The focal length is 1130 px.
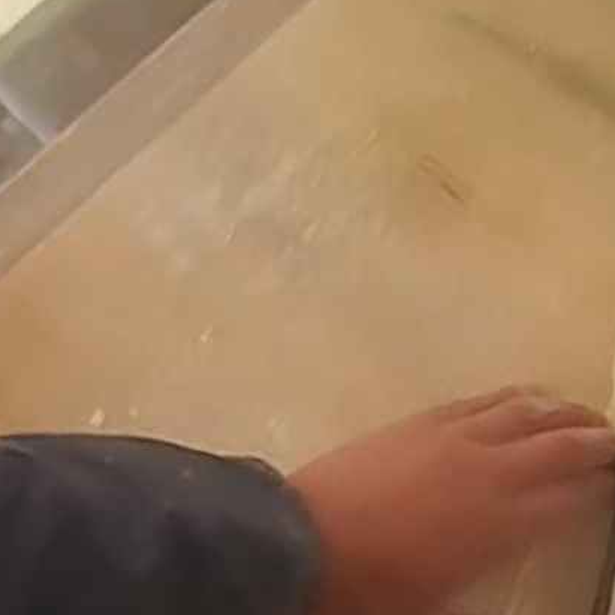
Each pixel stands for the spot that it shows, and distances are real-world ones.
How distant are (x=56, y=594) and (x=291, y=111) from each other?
269mm

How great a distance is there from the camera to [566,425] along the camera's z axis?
1.506ft

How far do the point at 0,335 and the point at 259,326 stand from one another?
11.9 cm

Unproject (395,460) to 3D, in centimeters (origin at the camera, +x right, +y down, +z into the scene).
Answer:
(3.5, 6.1, 45.1)

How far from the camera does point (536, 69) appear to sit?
1.743 feet

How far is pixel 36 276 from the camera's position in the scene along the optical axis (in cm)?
55.1

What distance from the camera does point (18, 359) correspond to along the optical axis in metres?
0.541

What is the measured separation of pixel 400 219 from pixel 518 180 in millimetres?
58

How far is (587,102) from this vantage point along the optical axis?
524 millimetres

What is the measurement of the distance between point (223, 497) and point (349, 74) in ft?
0.748

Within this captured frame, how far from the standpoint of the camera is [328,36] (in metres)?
0.550

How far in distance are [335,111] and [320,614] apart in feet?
0.777

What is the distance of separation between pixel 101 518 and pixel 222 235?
0.193 m

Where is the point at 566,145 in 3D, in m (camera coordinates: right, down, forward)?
(0.121, -0.076, 0.520)

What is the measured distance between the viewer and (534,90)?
1.733 ft

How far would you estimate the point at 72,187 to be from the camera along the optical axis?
55.5 centimetres

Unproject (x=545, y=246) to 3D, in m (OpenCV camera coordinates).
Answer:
(0.110, -0.029, 0.516)

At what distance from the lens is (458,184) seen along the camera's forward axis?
1.726 ft
